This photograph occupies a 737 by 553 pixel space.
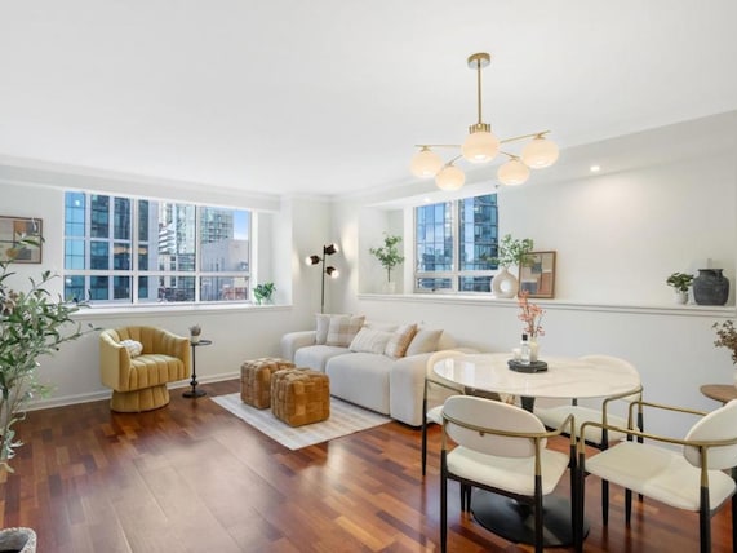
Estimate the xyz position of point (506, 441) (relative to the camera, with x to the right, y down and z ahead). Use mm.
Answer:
(582, 695, 1854)

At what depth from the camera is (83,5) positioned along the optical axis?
6.29 feet

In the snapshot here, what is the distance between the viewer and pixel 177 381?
4898mm

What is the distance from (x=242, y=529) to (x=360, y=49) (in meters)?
2.61

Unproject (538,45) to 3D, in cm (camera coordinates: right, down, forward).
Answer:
(87, -118, 226)

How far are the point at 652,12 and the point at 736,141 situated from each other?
155cm

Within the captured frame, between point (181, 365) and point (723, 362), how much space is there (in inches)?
180

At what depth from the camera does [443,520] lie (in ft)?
6.70

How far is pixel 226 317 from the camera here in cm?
558

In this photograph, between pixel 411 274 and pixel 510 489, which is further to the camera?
pixel 411 274

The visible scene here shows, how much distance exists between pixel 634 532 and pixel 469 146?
2178mm

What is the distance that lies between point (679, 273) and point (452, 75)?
250 cm

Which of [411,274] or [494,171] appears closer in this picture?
[494,171]

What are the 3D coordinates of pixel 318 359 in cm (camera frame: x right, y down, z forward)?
(-57, 94, 493)

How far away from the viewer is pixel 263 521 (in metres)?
2.38

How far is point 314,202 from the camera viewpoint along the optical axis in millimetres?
6308

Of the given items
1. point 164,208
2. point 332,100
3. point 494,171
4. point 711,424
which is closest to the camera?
point 711,424

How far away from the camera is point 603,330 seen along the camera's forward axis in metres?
3.60

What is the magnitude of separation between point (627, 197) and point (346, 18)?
120 inches

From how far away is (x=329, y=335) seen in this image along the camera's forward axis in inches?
212

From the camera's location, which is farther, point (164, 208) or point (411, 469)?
point (164, 208)

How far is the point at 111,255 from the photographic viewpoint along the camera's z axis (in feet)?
17.6

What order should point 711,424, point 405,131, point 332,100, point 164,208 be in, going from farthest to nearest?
point 164,208
point 405,131
point 332,100
point 711,424
